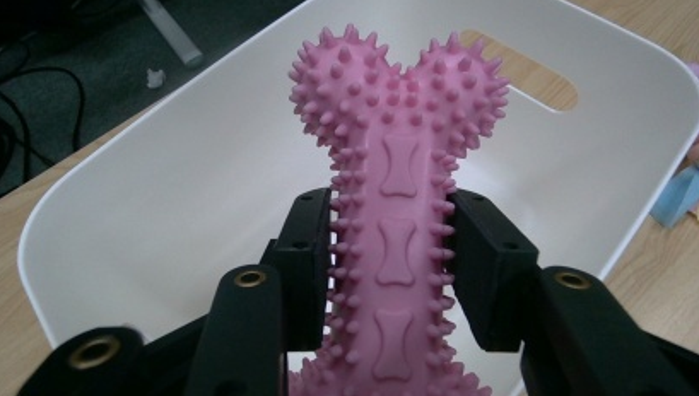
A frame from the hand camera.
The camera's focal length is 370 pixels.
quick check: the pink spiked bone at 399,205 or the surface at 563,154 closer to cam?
pink spiked bone at 399,205
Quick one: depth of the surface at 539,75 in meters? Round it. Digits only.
0.35
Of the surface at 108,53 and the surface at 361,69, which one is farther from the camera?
surface at 108,53
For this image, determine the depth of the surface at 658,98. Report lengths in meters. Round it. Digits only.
0.17
